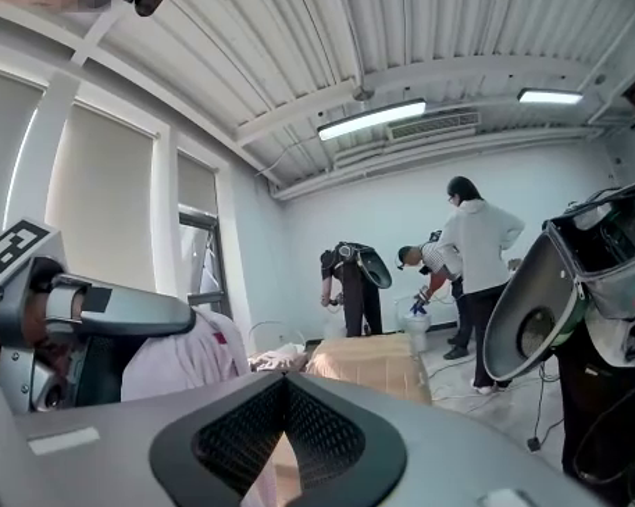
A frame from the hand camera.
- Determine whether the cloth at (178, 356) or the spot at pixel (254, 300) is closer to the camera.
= cloth at (178, 356)
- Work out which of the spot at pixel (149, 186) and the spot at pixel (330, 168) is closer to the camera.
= spot at pixel (149, 186)
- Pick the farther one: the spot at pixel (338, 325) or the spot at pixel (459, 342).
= spot at pixel (338, 325)
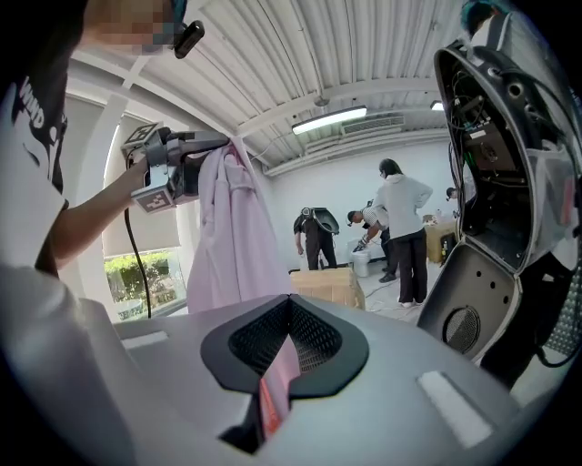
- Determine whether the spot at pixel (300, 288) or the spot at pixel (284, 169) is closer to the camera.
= spot at pixel (300, 288)
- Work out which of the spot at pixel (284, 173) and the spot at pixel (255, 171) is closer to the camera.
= spot at pixel (255, 171)
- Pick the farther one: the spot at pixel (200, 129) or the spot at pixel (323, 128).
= spot at pixel (323, 128)
